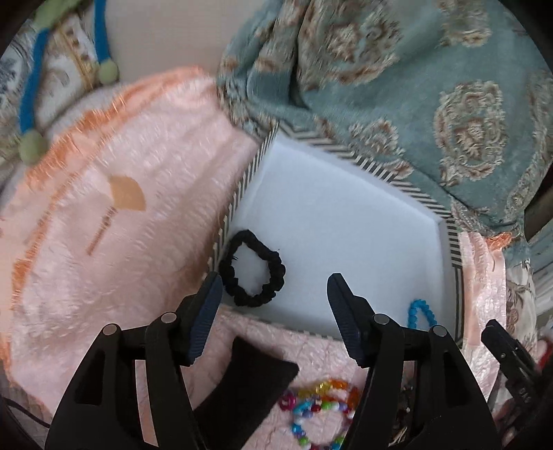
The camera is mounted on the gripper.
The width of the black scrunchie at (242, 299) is 0.056m.
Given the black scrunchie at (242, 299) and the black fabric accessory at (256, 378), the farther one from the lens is the black scrunchie.
